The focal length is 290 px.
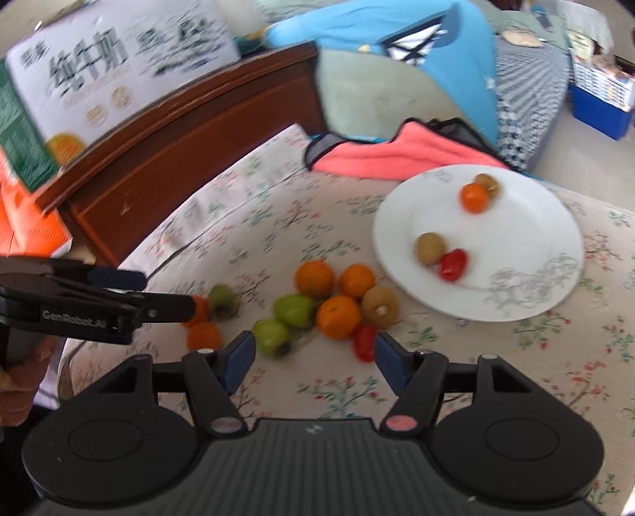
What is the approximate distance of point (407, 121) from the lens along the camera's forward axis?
1.166ft

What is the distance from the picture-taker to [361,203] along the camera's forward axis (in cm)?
33.4

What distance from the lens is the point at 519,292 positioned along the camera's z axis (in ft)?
0.62

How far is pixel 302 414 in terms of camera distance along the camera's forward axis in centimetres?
18.1

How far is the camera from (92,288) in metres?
0.13

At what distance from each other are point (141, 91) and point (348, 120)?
349 millimetres

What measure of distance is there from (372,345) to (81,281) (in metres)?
0.23

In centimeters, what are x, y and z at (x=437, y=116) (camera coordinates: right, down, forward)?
(17.0, -20.2, 36.3)

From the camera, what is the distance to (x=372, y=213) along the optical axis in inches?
12.42

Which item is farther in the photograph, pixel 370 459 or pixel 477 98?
pixel 477 98

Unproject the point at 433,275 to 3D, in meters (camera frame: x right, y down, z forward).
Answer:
(0.093, 0.014, 0.225)

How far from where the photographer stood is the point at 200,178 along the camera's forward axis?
1.305ft

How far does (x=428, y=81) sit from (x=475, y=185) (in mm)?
187

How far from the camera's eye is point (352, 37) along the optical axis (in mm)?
361

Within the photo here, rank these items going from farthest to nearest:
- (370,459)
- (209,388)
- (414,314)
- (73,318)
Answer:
(414,314), (73,318), (209,388), (370,459)

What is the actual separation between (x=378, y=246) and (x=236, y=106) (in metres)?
0.31

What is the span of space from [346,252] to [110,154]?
30.5 cm

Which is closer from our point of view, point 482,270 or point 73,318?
point 73,318

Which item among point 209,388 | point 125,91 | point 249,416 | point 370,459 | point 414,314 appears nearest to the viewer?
point 370,459

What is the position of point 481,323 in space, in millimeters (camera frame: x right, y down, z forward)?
(120, 47, 191)

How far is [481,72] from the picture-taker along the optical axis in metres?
0.28

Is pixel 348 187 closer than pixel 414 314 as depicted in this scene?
No

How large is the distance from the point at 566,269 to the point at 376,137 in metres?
0.38
